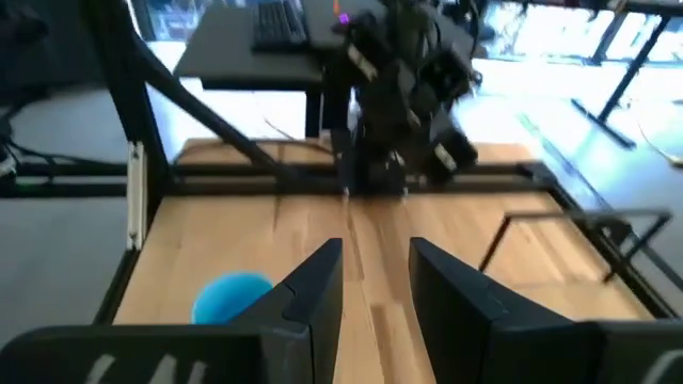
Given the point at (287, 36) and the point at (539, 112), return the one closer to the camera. the point at (287, 36)
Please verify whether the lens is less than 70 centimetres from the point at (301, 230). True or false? true
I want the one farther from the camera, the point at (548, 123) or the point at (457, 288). the point at (548, 123)
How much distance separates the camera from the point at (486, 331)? 6.0 centimetres
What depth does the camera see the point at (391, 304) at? 47.6 centimetres
